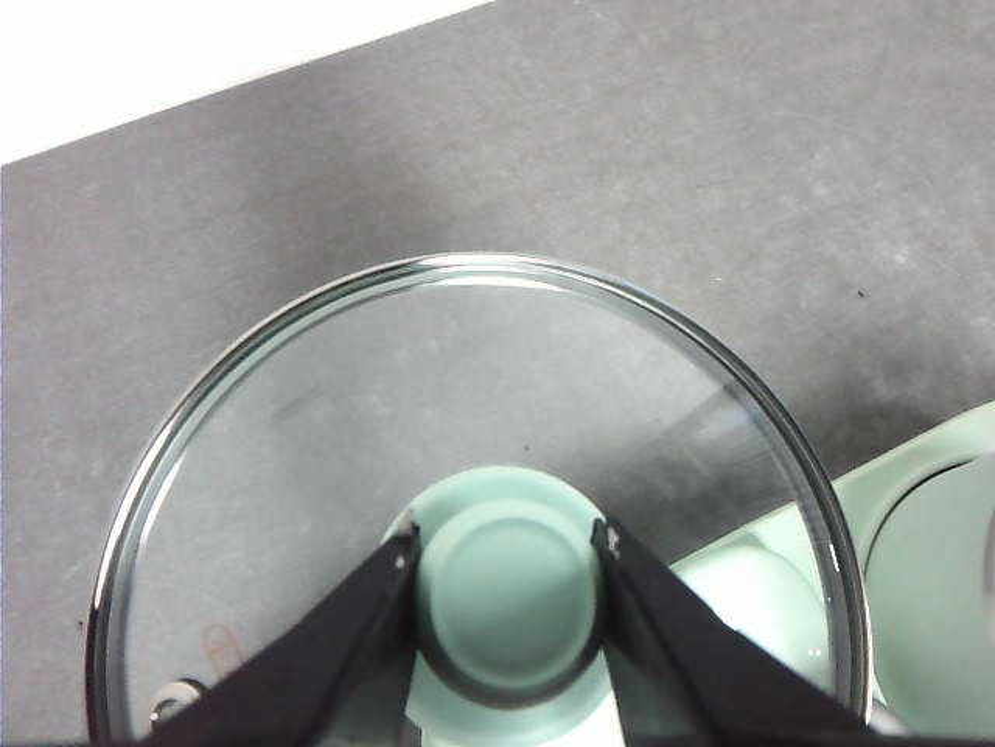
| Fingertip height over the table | 247 mm |
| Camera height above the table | 373 mm |
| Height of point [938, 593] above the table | 108 mm |
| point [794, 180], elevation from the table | 0 mm |
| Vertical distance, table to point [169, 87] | 17 mm |
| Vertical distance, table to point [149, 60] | 44 mm |
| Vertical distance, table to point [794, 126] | 0 mm |
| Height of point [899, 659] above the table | 77 mm |
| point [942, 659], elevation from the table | 107 mm |
